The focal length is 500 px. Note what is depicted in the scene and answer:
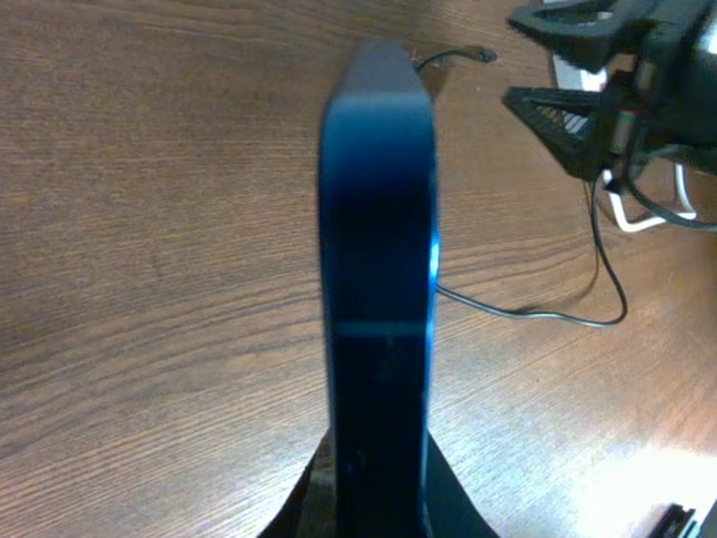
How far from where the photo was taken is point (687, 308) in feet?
2.059

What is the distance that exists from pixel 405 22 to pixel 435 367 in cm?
23.7

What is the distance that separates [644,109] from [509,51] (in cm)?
20.2

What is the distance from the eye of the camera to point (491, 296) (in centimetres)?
37.3

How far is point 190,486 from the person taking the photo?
229 millimetres

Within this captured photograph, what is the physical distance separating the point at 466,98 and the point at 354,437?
363 mm

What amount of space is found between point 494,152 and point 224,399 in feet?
0.907

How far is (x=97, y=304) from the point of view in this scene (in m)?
0.212

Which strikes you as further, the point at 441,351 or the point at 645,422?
the point at 645,422

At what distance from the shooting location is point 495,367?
370 millimetres

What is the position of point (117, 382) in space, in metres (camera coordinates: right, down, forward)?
(-0.102, 0.048, 0.214)

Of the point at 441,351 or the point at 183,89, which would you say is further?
the point at 441,351

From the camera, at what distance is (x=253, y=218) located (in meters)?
0.260

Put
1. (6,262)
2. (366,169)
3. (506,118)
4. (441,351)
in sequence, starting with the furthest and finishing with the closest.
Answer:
(506,118), (441,351), (6,262), (366,169)

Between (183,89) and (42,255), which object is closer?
(42,255)

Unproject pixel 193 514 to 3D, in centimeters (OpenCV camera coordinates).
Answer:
(-7.5, 11.1, 22.8)

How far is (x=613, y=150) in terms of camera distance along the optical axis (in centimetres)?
27.5

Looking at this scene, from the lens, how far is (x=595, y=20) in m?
0.271

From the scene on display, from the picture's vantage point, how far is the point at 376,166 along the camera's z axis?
1.91 inches

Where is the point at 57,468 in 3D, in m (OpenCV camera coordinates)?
(-0.117, 0.078, 0.198)

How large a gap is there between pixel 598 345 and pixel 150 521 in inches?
16.21

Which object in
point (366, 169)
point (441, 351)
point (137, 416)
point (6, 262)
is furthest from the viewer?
point (441, 351)

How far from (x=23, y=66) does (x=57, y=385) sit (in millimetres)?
128
